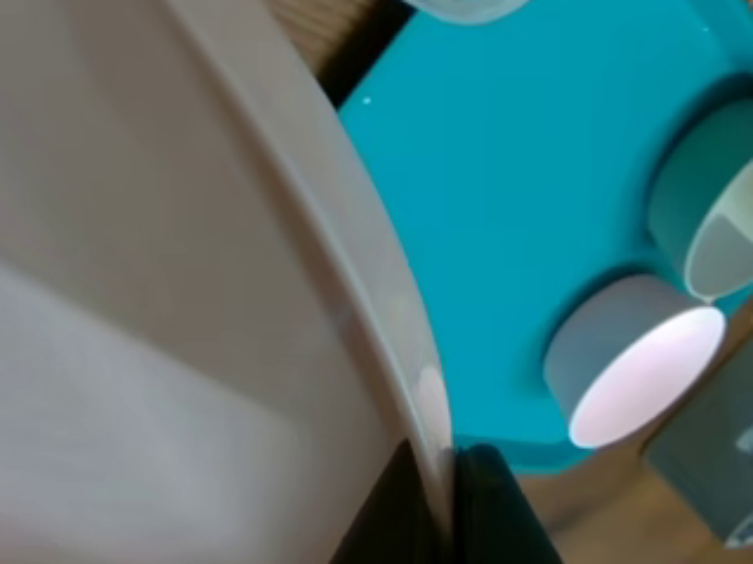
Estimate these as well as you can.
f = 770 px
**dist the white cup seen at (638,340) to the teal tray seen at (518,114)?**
Approximately 170mm.

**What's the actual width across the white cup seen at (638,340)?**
It measures about 100mm.

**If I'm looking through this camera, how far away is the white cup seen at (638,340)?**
432mm, roughly.

